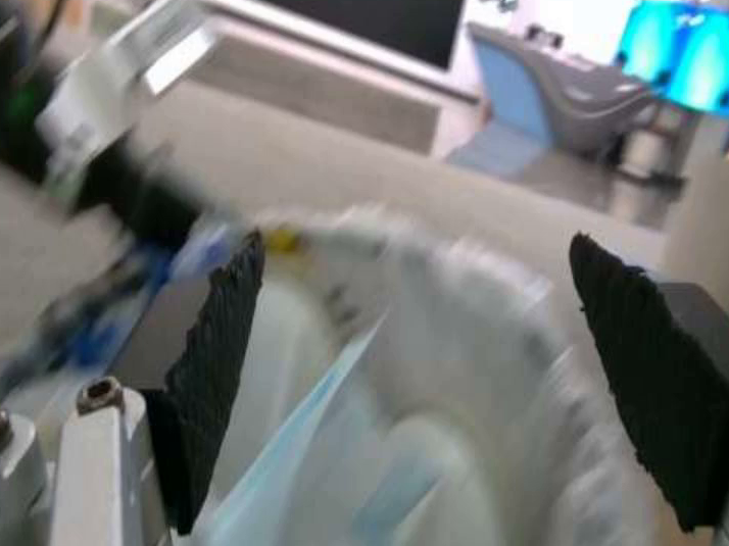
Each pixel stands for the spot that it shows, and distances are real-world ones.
Input: How far is it from pixel x=46, y=384 over to pixel x=692, y=249?
Output: 1430 millimeters
Input: Of pixel x=483, y=381 and pixel x=46, y=384, which sits deeper in the scene?
Output: pixel x=483, y=381
Input: What's the distance from my viewpoint to pixel x=282, y=245?
Output: 253 millimeters
Input: Find the real distance, not the image one, between pixel x=483, y=381 and pixel x=111, y=122.
Output: 190 millimeters
Input: depth from camera for pixel x=692, y=249
Output: 1238 millimeters
